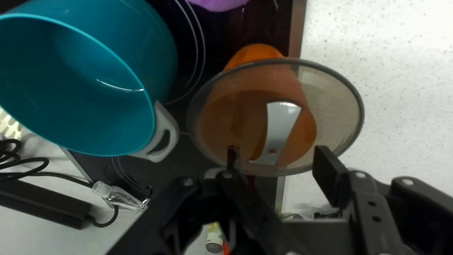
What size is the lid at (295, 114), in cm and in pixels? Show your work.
Actual size ≈ 10.9 cm
Opposite edges: (187, 124), (363, 109)
Apparent size = √((363 − 187)² + (124 − 109)²) = 177 px
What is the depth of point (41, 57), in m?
0.207
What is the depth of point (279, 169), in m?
0.188
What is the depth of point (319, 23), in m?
0.202
